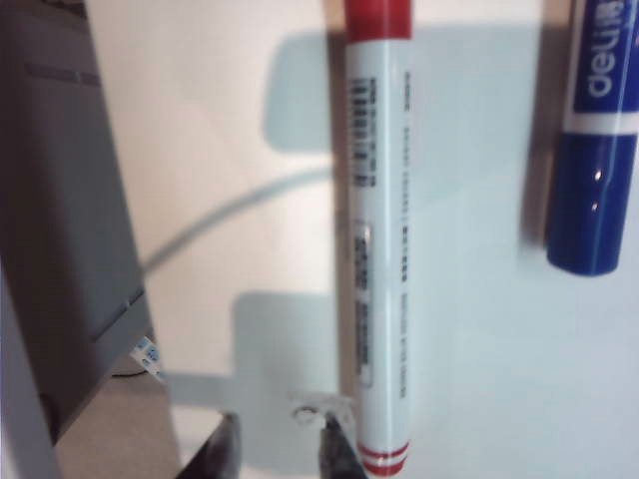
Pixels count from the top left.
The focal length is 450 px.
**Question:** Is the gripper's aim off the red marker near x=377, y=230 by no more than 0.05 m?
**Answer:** yes

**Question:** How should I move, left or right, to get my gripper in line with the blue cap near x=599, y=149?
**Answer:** right

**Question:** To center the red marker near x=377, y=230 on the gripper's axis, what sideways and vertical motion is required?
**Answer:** 2.1 cm right, 2.7 cm up

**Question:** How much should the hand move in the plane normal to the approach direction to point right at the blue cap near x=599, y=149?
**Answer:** 6.8 cm right, 4.6 cm up

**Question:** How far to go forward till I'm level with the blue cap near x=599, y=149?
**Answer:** 3.4 cm

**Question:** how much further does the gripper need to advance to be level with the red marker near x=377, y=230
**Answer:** 3.1 cm

